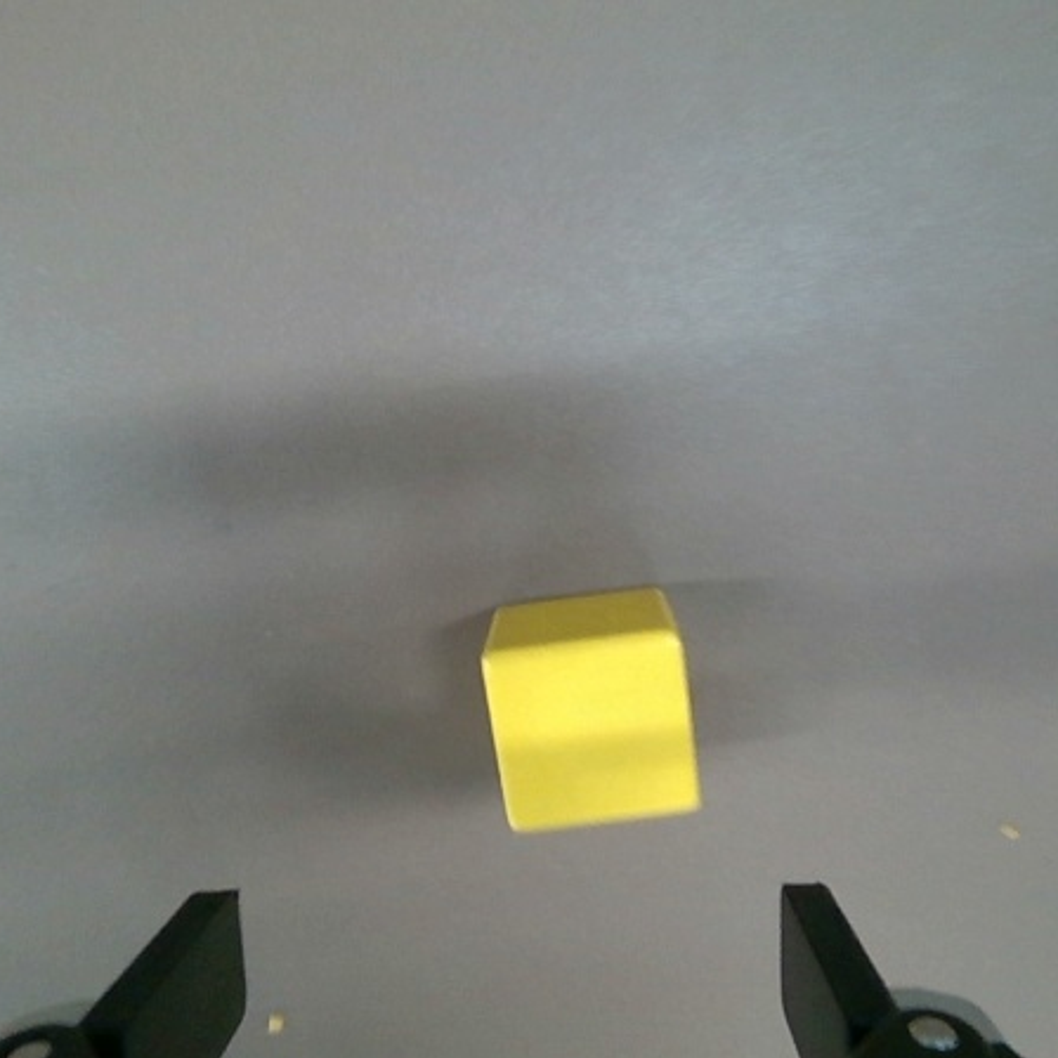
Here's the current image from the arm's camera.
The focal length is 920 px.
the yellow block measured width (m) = 0.050
